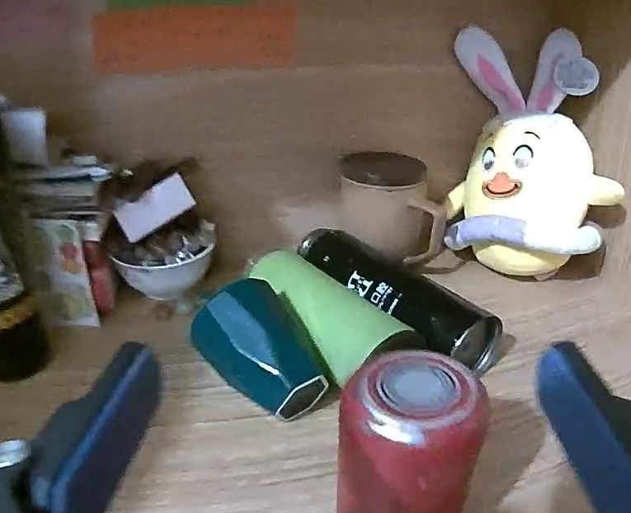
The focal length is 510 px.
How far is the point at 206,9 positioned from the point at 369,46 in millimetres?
178

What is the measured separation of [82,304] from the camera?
0.432 metres

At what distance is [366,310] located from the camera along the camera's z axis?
1.202ft

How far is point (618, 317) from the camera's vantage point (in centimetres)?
45.6

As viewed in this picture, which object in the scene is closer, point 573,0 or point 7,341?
point 7,341

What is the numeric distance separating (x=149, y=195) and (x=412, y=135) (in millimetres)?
302

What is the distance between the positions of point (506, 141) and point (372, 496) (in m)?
0.413

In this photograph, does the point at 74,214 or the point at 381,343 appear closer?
the point at 381,343

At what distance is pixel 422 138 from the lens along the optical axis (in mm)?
573

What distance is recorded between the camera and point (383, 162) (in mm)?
518

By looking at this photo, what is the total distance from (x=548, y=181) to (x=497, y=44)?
0.195 meters

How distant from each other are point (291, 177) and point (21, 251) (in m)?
0.304

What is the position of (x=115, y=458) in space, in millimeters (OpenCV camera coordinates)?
(-39, 39, 87)

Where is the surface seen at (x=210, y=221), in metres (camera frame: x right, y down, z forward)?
(-0.116, -0.038, 0.553)

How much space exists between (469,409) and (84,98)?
1.514 feet

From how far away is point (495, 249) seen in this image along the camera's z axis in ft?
1.632

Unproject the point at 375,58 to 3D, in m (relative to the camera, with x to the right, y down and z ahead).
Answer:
(0.064, -0.214, 0.519)

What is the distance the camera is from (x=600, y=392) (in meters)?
0.085

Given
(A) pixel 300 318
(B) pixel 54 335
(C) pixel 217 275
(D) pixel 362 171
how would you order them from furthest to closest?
1. (C) pixel 217 275
2. (D) pixel 362 171
3. (B) pixel 54 335
4. (A) pixel 300 318

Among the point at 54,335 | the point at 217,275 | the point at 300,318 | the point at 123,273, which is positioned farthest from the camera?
the point at 217,275

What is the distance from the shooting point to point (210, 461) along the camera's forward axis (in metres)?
0.313

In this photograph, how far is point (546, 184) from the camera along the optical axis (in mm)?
463

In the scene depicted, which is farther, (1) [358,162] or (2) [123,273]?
(1) [358,162]
